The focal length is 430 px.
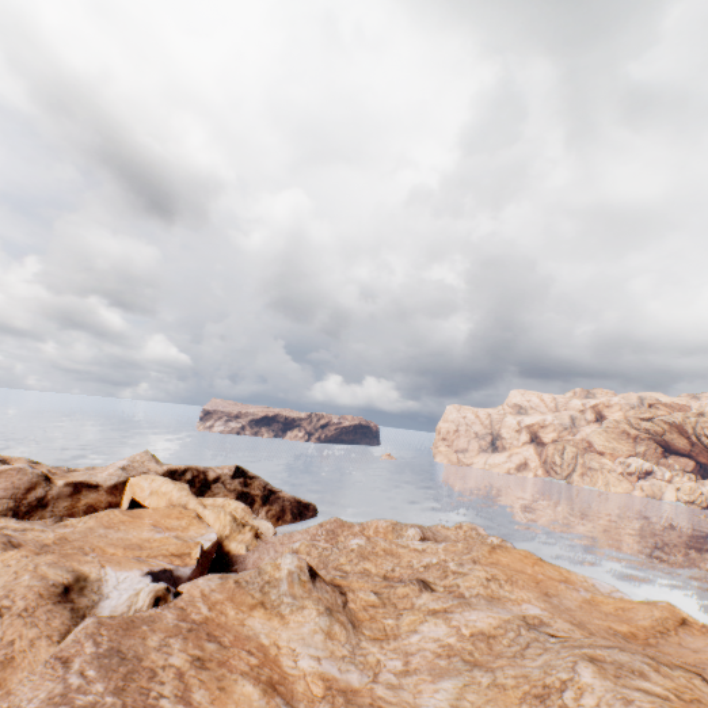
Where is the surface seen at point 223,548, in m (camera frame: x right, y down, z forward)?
(-14.20, 21.36, 45.19)

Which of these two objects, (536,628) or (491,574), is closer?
(536,628)

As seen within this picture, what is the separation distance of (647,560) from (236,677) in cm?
8873

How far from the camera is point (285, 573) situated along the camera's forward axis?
24.1 m

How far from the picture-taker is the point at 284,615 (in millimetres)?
22073

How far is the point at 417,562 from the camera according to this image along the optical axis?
34.4 m

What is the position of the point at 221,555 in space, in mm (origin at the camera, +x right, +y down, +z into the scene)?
(-14256, 21955, 44870)

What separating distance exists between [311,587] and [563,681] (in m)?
13.0

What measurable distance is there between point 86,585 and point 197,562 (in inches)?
372

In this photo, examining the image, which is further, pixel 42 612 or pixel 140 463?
pixel 140 463

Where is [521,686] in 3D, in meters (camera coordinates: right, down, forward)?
(6.91, 13.98, 17.57)

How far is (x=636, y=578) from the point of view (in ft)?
224

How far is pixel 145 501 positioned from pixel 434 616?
130 feet

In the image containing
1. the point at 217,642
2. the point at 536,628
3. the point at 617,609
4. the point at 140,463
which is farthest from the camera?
the point at 140,463

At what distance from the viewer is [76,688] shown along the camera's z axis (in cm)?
1339

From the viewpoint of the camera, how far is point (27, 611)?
1834 centimetres

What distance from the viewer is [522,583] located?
28.4 m

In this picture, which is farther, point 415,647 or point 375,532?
point 375,532

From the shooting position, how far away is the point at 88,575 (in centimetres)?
2225

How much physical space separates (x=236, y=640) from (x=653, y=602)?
2740 cm

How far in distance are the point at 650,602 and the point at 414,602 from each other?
53.6 feet

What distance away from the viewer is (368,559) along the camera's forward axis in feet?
113

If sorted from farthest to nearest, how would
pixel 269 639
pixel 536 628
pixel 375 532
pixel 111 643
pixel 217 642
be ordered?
pixel 375 532
pixel 536 628
pixel 269 639
pixel 217 642
pixel 111 643
